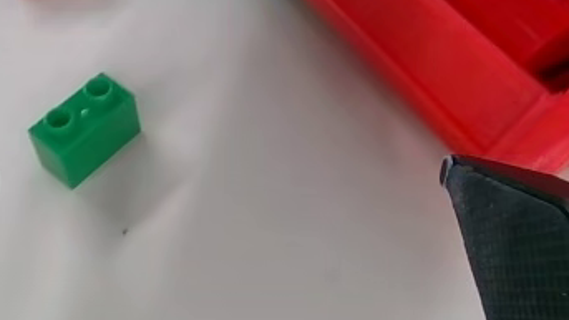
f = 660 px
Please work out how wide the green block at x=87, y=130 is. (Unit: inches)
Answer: Looks like 1 inch.
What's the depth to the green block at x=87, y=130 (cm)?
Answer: It's 20 centimetres away.
